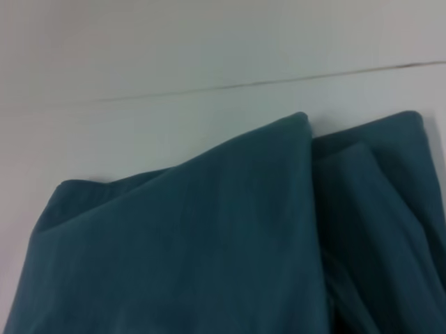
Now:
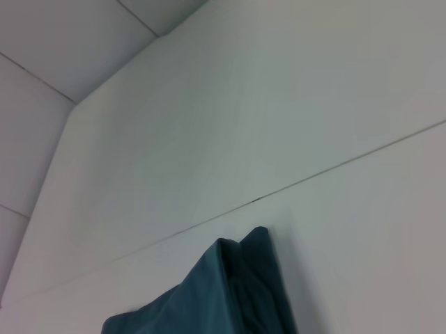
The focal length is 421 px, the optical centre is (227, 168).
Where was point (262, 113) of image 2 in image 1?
out of view
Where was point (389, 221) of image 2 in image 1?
out of view
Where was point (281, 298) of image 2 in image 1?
out of view
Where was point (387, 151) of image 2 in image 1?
out of view
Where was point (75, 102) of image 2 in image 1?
out of view
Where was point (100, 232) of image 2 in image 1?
[82, 52]
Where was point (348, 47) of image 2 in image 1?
out of view
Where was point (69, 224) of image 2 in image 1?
[29, 31]
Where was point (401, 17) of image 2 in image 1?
out of view
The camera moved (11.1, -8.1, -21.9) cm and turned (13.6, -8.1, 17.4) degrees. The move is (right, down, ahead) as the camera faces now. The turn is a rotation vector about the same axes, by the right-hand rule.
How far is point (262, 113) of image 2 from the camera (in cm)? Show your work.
Match in image 1: out of view, so can't triangulate
Estimated depth ≈ 59.0 cm
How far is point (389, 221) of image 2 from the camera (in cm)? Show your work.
Match in image 1: out of view, so can't triangulate
Estimated depth ≈ 37.1 cm
